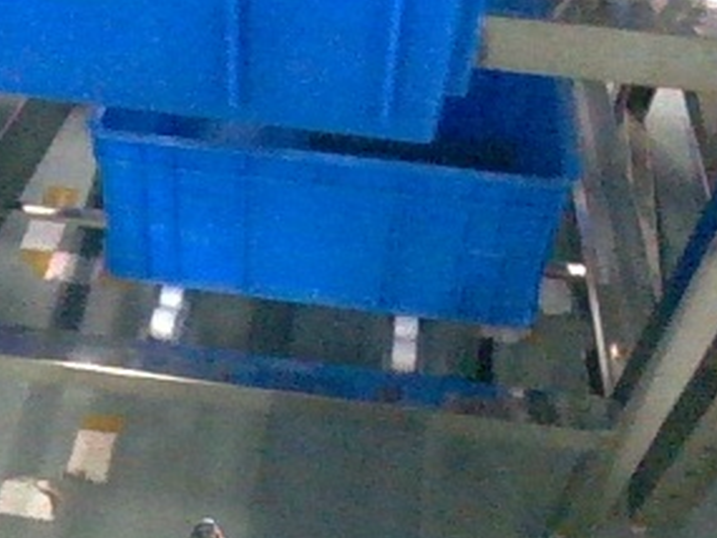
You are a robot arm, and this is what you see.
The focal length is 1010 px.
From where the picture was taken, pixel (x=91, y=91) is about 0.45 meters away.
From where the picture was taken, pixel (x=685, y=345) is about 0.80 meters away.
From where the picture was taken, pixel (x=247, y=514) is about 1.09 meters away.
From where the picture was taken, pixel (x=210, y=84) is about 0.44 meters away.
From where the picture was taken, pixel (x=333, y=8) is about 0.41 meters away.
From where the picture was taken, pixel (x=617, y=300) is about 1.02 meters away.
